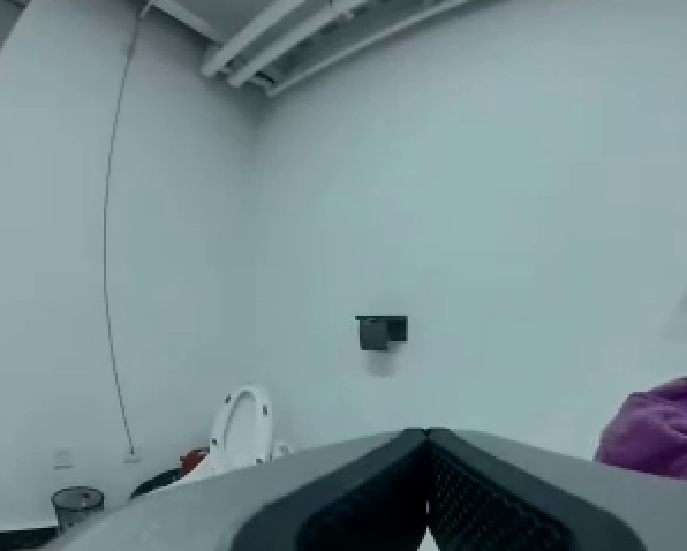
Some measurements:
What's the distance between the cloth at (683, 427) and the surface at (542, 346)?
roughly 95.0 centimeters

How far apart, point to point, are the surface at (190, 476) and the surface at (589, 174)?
roughly 190.1 centimeters

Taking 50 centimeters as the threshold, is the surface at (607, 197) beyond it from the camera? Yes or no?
yes

